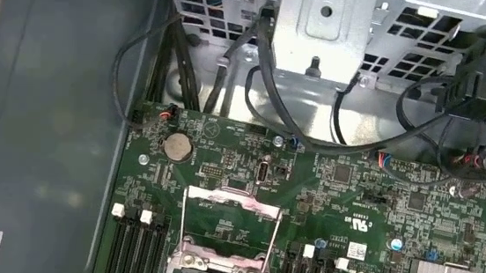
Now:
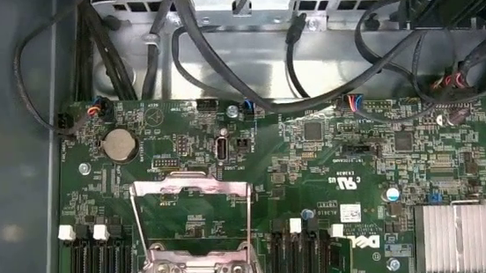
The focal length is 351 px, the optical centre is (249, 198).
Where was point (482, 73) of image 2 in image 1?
out of view
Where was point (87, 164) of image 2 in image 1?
[146, 156]
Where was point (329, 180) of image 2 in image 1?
[346, 218]
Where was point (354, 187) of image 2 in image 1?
[365, 229]
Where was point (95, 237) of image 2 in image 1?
[141, 220]
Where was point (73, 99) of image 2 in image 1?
[146, 97]
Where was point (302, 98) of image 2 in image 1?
[340, 144]
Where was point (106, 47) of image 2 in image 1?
[185, 61]
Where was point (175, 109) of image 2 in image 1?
[230, 128]
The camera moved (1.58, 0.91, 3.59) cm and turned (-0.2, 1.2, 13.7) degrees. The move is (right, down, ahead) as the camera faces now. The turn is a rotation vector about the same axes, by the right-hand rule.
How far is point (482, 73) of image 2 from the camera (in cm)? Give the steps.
Same point in image 1: out of view, so can't triangulate
Depth ≈ 23.5 cm
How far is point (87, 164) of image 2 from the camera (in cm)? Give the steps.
Same point in image 1: (146, 156)
Lens distortion: small
With the camera's turn undone = (146, 156) rotated by (0.2, -1.2, -13.7) degrees = (131, 181)
Disparity in x = 131 − 87 = 44 px
Pixels from centre = 131 − 249 = -118 px
Depth = (focal length × move right − pixels from centre × move ahead) ÷ disparity = (351 × 1.58 − (-118) × 3.59) ÷ 44 = (554.58 − (-423.62)) ÷ 44 = 978.2 ÷ 44 = 22.2 cm
